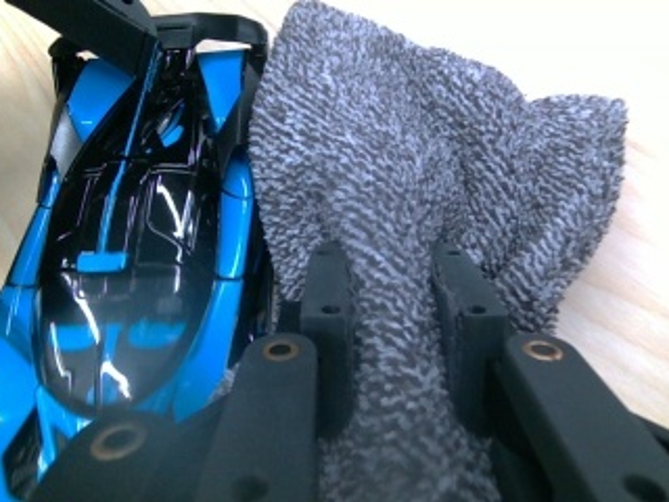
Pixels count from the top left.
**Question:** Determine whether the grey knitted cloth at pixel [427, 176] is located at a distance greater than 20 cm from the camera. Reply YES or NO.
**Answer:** NO

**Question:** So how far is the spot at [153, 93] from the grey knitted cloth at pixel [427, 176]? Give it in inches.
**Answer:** 3.5 in

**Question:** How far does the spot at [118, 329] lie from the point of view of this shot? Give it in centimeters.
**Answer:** 10.6 cm

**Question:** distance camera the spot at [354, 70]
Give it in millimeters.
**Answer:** 103 mm

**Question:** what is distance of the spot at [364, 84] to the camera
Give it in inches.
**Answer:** 4.0 in

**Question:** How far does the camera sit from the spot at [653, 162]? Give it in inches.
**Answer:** 5.8 in

